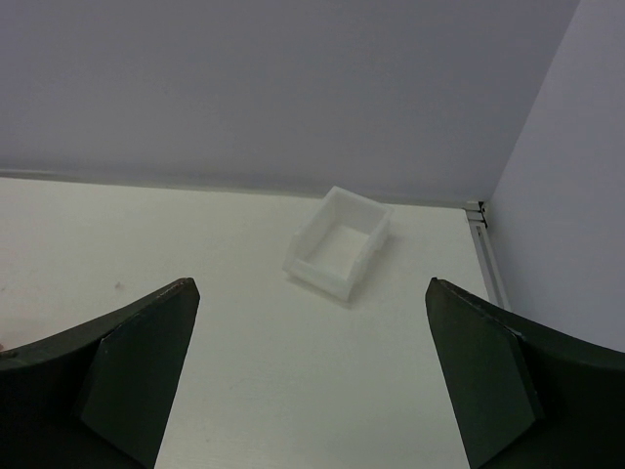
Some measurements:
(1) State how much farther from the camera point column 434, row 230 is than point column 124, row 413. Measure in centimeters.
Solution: About 64.7 centimeters further away.
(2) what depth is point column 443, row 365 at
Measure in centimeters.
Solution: Close to 12.9 centimeters.
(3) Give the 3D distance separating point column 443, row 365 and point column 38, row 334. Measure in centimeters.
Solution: It comes to 64.6 centimeters.
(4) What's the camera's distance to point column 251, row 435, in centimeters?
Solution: Around 48.2 centimeters.
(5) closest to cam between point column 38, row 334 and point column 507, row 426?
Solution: The nearer one is point column 507, row 426.
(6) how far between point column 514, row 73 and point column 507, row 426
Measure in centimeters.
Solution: I'd say 65.9 centimeters.
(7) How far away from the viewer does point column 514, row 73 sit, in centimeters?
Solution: 60.4 centimeters or so.
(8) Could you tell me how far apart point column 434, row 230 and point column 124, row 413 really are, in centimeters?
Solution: Just about 70.9 centimeters.
